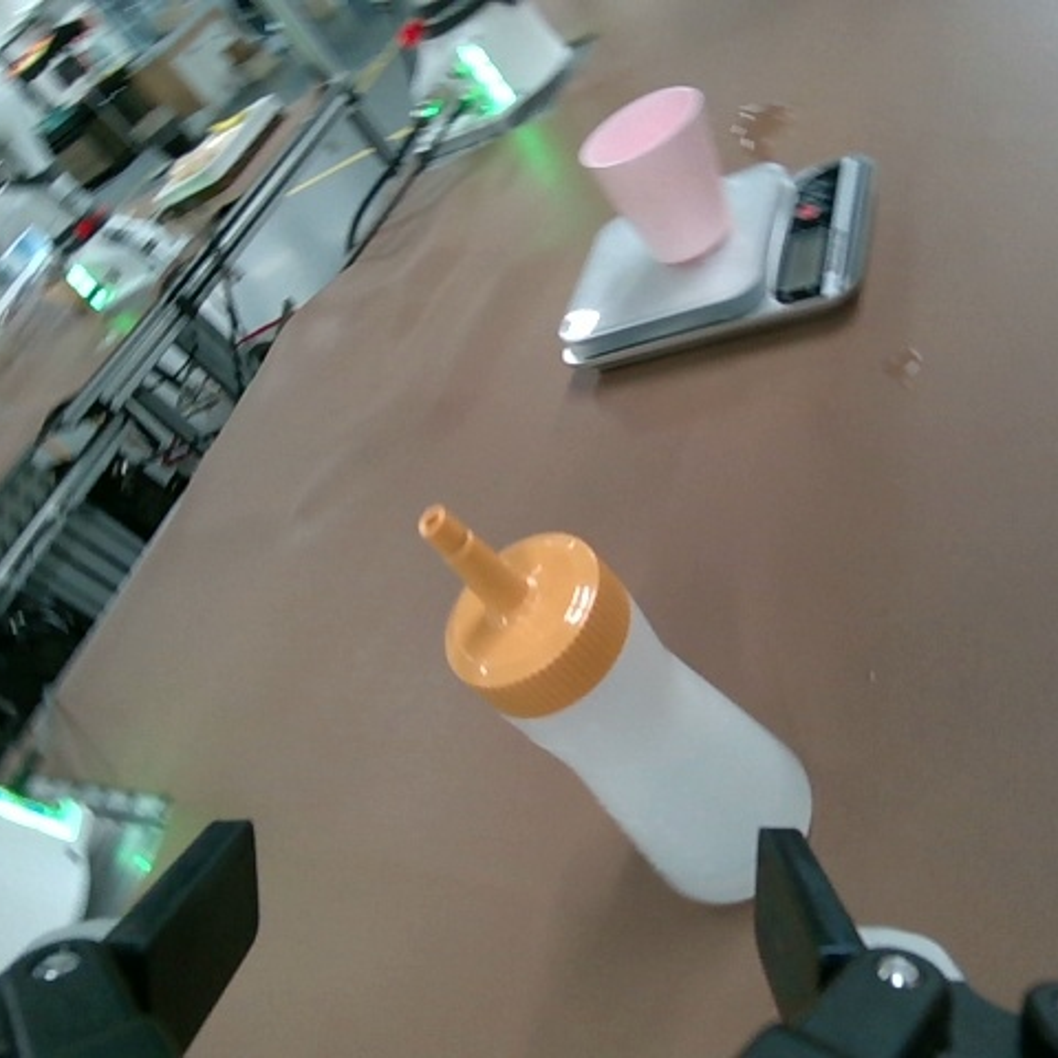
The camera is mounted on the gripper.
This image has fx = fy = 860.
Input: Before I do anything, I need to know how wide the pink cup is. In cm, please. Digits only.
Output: 6.7
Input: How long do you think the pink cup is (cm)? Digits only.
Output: 10.2
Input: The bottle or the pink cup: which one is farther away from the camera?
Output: pink cup
